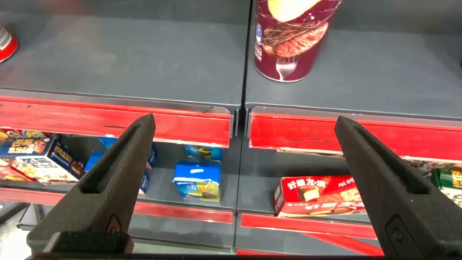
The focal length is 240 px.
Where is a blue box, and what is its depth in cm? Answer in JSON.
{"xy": [198, 180], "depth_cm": 48.0}
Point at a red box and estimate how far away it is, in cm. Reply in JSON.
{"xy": [322, 195], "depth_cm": 47.1}
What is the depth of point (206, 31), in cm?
29.9
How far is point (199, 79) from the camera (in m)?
0.256
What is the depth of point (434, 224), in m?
0.065
